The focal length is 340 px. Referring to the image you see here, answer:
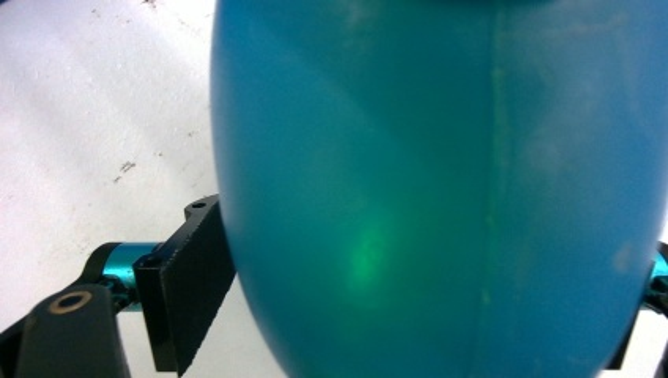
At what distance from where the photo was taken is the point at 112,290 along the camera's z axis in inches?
2.72

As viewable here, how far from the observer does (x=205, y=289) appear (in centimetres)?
8.2

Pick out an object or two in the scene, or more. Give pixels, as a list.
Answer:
- bottle (441, 205)

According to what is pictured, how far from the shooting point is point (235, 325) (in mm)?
178

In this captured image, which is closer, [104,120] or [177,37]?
[104,120]

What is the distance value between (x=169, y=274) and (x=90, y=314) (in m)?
0.01

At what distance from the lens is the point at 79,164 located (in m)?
0.22

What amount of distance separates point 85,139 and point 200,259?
0.20 m

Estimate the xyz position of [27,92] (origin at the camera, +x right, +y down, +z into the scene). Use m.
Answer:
(-0.214, -0.068, 0.238)

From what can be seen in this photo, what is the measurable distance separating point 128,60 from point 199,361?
0.21 meters

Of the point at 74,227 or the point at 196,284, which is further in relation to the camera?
the point at 74,227

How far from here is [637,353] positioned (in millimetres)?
168

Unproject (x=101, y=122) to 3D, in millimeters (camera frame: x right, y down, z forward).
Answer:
(-155, -45, 227)

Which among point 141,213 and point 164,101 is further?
point 164,101

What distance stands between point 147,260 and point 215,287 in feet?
0.08

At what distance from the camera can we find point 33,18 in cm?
26.4

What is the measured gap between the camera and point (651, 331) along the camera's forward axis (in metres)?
0.17

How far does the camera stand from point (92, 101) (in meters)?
0.23
